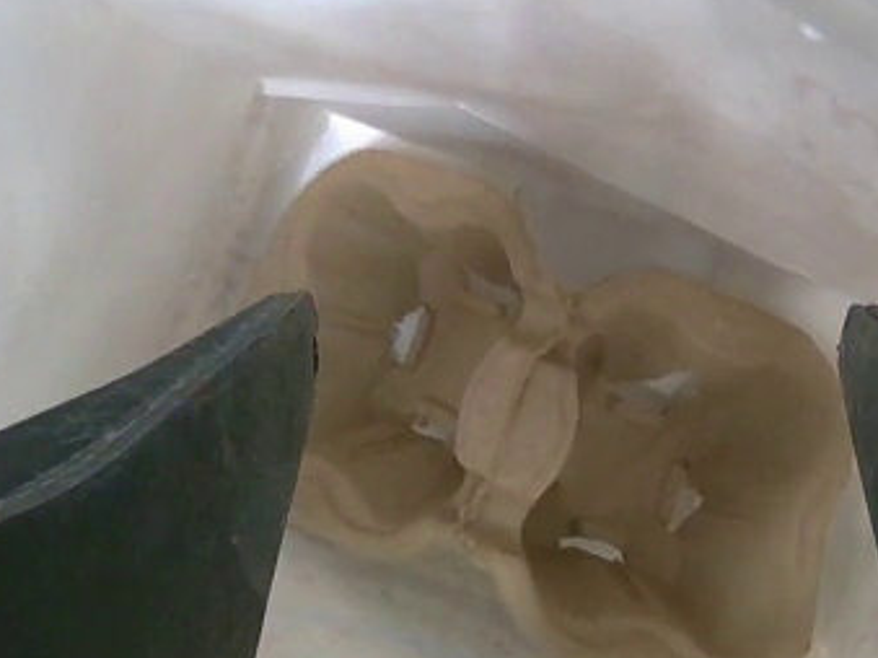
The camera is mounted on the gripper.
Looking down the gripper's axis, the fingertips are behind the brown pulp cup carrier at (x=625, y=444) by 6.1 cm.
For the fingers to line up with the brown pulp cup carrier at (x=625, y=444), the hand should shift 1.3 cm right.
